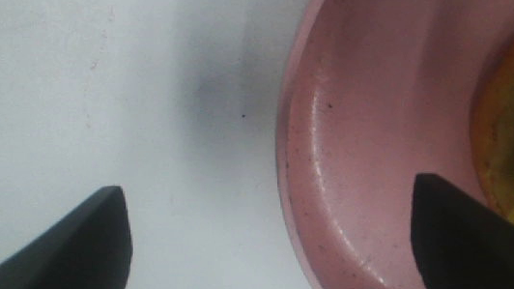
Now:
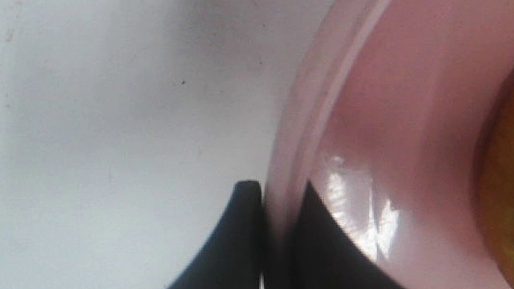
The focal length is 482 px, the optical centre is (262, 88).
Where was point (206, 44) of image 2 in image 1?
[252, 89]
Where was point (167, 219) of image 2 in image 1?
[208, 251]
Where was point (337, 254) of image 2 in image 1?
on the gripper
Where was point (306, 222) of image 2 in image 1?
on the gripper
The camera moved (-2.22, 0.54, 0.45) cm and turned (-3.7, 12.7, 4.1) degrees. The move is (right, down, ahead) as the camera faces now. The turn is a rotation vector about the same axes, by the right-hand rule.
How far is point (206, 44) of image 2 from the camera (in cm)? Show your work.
In image 1: (252, 89)
Lens distortion: small
With the camera's turn undone = (252, 89) rotated by (3.7, -12.7, -4.1) degrees = (142, 62)
Disparity in x = 142 - 206 = -64 px
Pixels from centre = 142 - 262 = -120 px
Depth = (focal length · move right - pixels from centre · move ahead) / disparity = (482 · (-2.22) - (-120) · 0.45) / (-64) = (-1070.04 - (-54)) / (-64) = -1016.04 / (-64) = 15.9 cm
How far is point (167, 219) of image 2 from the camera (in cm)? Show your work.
In image 1: (208, 251)
Lens distortion: small
With the camera's turn undone = (208, 251) rotated by (3.7, -12.7, -4.1) degrees = (109, 231)
Disparity in x = 109 - 167 = -58 px
Pixels from centre = 109 - 262 = -153 px
Depth = (focal length · move right - pixels from centre · move ahead) / disparity = (482 · (-2.22) - (-153) · 0.45) / (-58) = (-1070.04 - (-68.85)) / (-58) = -1001.19 / (-58) = 17.3 cm
